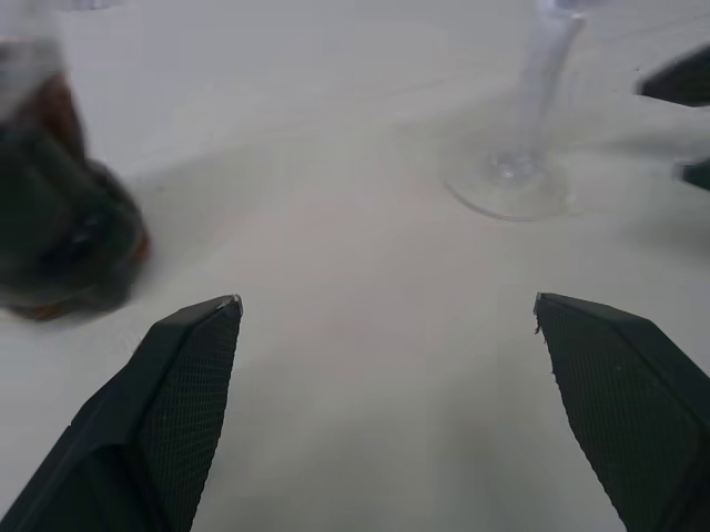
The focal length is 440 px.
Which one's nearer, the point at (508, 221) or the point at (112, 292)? Looking at the point at (508, 221) and the point at (112, 292), what sits nearer the lens is the point at (112, 292).
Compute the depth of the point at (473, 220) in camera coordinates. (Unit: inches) The z-distance from the camera to the point at (473, 220) is 8.2 inches.
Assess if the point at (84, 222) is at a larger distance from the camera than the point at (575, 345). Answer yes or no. Yes.
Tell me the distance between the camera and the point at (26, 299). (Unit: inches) Relative to the camera, the point at (26, 299) sits at a depth of 5.9 inches.
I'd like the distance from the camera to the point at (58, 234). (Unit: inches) Measured from the camera, the point at (58, 234) is 5.8 inches away.
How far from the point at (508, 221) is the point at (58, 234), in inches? The straight-line distance between the point at (58, 234) and the point at (508, 221) is 7.4 inches.
